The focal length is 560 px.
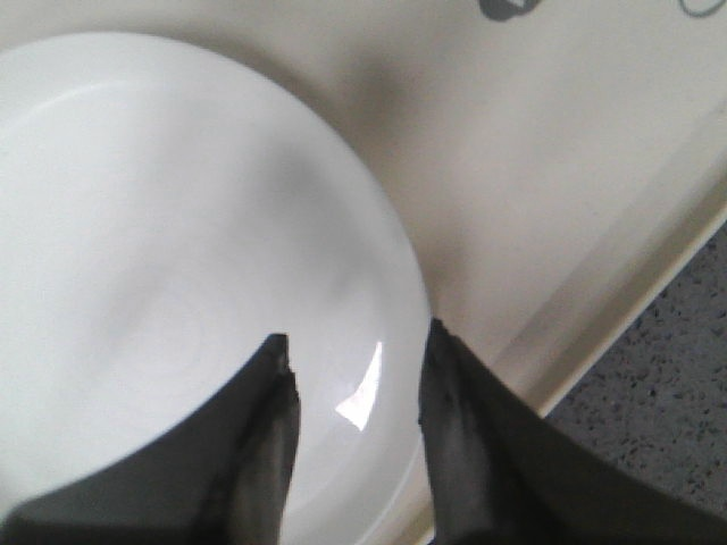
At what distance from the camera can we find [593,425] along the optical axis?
174 millimetres

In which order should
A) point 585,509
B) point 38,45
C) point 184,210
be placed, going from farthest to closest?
point 184,210
point 38,45
point 585,509

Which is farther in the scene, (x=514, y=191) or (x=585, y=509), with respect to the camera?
(x=514, y=191)

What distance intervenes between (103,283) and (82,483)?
0.13 m

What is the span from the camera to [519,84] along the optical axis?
16.1 cm

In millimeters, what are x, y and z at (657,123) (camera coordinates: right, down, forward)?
(83, -35, 159)

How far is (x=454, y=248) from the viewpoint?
170mm

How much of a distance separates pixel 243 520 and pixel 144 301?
0.13 m

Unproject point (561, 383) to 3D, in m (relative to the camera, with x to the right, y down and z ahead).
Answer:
(0.059, 0.041, 0.169)

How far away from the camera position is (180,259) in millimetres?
179

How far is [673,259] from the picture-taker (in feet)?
0.53

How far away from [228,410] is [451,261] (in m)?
0.10

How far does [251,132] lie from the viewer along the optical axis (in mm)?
164

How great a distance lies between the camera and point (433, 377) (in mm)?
115

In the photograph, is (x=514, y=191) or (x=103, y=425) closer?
(x=514, y=191)

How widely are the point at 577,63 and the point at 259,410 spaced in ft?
0.43

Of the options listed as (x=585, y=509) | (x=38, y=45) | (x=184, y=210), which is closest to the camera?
(x=585, y=509)

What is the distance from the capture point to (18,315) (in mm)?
189

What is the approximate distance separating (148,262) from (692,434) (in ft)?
0.58

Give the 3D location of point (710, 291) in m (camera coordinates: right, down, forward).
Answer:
(0.101, 0.013, 0.164)

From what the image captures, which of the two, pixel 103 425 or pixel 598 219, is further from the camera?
pixel 103 425

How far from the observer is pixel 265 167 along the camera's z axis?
16.9cm

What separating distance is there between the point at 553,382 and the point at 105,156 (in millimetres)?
156
